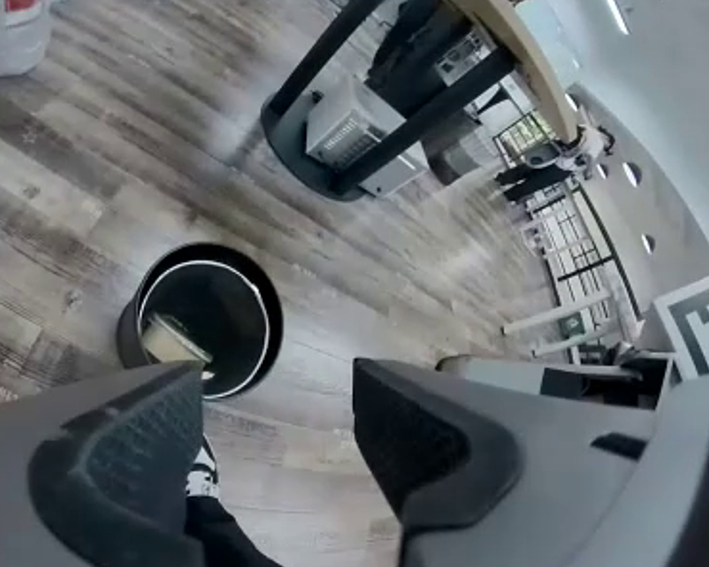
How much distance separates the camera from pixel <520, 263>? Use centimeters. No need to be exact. ~301 centimeters
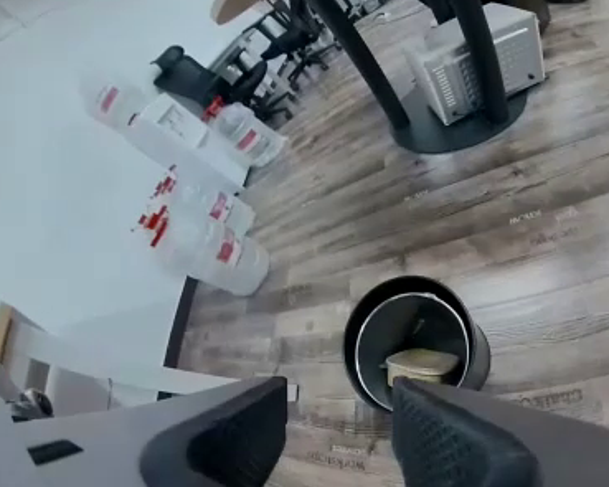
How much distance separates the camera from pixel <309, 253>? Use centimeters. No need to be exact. ~105 centimeters
